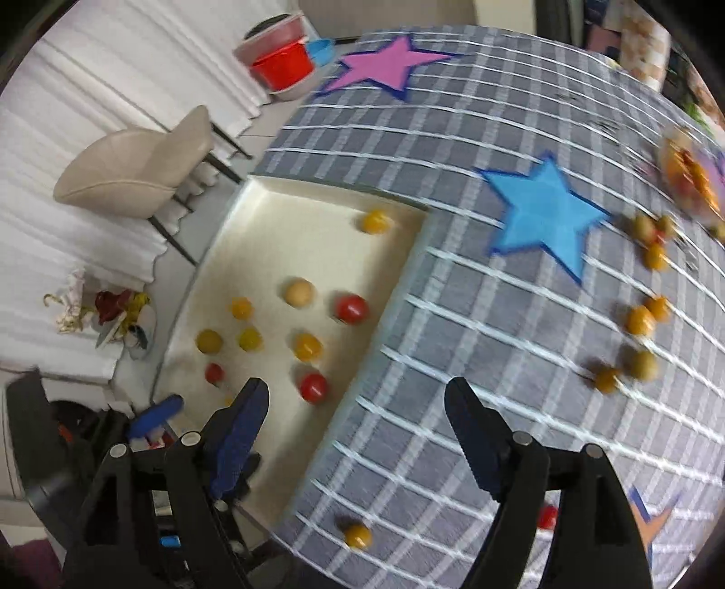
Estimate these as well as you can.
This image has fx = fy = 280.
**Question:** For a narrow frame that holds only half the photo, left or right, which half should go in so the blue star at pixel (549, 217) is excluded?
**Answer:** left

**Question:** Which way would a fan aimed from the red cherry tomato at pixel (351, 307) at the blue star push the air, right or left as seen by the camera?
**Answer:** right

